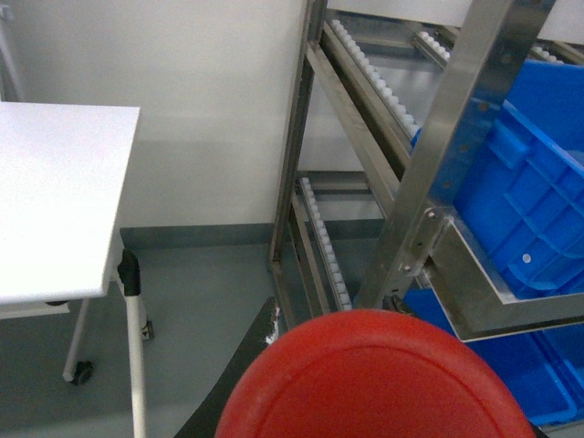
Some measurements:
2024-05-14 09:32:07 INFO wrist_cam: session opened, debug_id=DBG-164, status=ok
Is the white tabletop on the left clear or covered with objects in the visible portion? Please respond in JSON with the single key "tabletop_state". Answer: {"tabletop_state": "clear"}
In terms of distance to the camera, which is greater: the point at (451,249) or the point at (356,48)? Answer: the point at (356,48)
Is it the case that the spot seen at (373,383) is closer to the camera than the point at (422,46)? Yes or no? Answer: yes
Less than 60 in from the camera: is that where the point at (319,271) is? Yes or no? Answer: yes
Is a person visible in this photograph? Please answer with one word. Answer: No
I'd like the distance from the camera to the point at (363,93). (in inches) Answer: approximately 28.7 in
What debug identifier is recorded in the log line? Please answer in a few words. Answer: The identifier is DBG-164.
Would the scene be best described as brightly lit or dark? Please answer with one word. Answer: Bright
